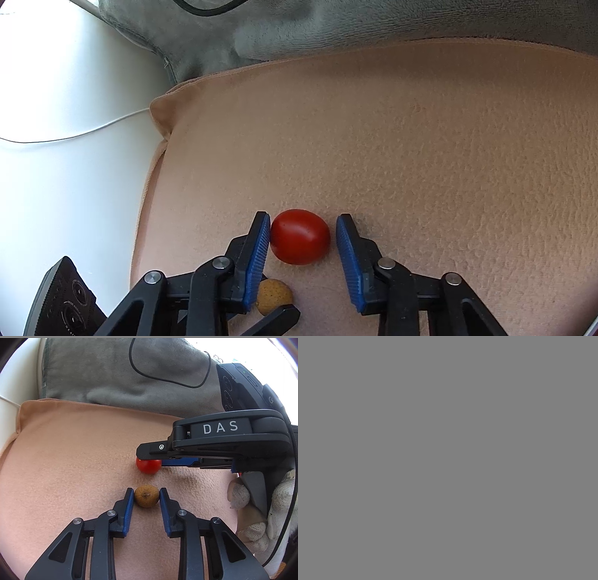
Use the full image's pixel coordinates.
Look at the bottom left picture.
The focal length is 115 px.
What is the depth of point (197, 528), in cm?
6.0
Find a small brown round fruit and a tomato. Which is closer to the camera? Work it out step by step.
Small brown round fruit: pixel (146, 495), depth: about 11.1 cm
Tomato: pixel (149, 466), depth: about 13.5 cm
Compare the depths: 11.1 < 13.5
Answer: small brown round fruit
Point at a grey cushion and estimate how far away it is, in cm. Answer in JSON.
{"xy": [121, 372], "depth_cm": 15.4}
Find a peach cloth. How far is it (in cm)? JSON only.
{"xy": [74, 459], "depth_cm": 12.6}
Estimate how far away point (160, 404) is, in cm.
20.4
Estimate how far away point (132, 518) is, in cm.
10.9
